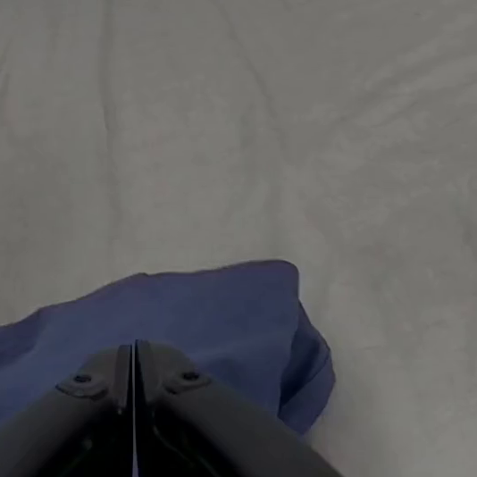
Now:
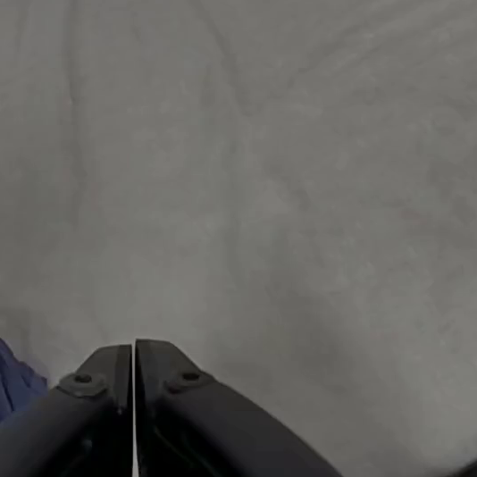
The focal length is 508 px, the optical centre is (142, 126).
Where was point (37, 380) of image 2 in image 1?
hidden
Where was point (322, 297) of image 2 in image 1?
[359, 351]
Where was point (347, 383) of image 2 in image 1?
[381, 435]
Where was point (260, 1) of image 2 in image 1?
[299, 43]
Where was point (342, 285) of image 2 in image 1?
[378, 339]
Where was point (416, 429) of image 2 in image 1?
out of view
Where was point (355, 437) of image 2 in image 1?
out of view
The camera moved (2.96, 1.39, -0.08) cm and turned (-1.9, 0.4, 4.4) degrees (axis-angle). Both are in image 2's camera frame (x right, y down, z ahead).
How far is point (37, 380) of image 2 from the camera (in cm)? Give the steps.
Match in image 1: hidden, so can't triangulate
Depth by eye: about 25.8 cm
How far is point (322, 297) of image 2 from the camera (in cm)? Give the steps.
Match in image 1: (359, 351)
Lens distortion: too large to triangulate
Depth by eye: about 24.8 cm
